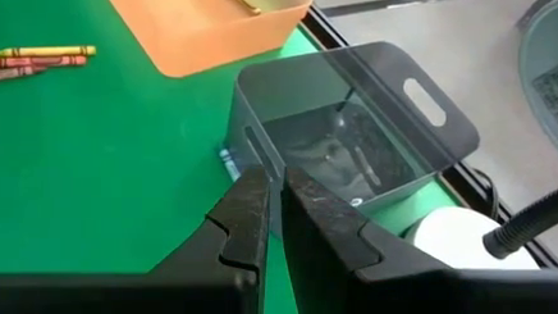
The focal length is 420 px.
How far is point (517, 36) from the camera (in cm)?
253.3
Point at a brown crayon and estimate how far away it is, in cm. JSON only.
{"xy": [1, 74], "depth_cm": 37.5}
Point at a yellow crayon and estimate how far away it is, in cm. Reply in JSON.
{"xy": [86, 50], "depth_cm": 41.7}
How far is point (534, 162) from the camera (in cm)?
183.1
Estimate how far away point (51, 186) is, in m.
0.325
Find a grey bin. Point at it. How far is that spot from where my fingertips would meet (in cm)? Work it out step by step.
Where the fingertips would meet: at (282, 187), depth ≈ 10.9 cm
Grey bin: at (328, 119), depth ≈ 44.4 cm
Ahead = object depth - fingertip depth = 44.4 - 10.9 = 33.5 cm
Right of the fingertips ≈ 8.1 cm
Down from the fingertips ≈ -1.5 cm
Straight-line distance = √(ahead² + right² + down²) = √(33.5² + 8.1² + (-1.5)²) = 34.5 cm
